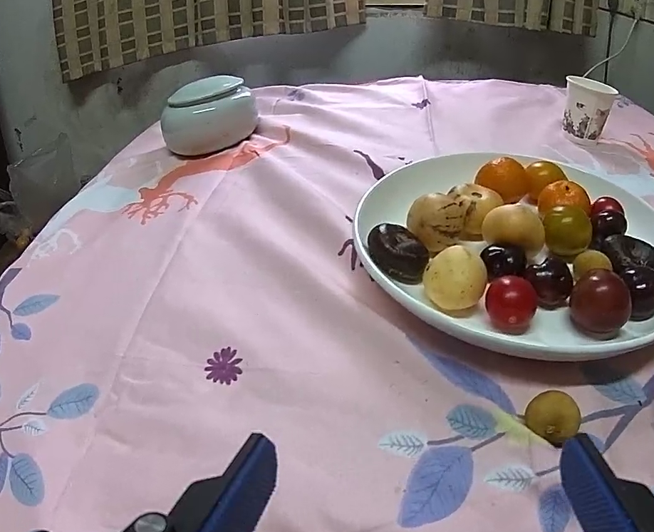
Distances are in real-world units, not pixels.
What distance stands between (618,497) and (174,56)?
1388 mm

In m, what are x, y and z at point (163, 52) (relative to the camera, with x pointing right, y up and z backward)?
(-0.502, 0.624, -1.115)

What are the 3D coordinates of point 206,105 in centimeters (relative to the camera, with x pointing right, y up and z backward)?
(-16.4, 21.0, -53.4)

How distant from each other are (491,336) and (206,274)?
220 millimetres

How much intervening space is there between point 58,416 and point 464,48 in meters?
1.24

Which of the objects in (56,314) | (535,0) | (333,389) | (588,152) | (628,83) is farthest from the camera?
(628,83)

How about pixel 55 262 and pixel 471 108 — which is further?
pixel 471 108

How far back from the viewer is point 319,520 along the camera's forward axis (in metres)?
0.17

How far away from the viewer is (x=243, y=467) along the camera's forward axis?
0.10m

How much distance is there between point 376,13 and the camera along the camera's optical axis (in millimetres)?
1069

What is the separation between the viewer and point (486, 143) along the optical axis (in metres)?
0.50

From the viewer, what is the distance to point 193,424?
0.23m

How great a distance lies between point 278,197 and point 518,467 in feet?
1.07

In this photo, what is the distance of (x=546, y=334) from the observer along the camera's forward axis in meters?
0.24

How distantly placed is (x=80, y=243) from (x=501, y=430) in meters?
0.42

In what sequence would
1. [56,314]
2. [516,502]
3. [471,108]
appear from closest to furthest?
1. [516,502]
2. [56,314]
3. [471,108]

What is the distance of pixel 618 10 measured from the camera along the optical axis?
0.94 m

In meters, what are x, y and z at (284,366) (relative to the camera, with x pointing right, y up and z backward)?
(-0.026, -0.058, -0.253)

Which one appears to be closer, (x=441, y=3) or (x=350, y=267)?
(x=350, y=267)

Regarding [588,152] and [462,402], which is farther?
[588,152]

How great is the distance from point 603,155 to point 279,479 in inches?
20.16

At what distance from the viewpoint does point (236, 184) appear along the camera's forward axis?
18.25 inches

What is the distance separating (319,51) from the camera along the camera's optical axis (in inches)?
44.93
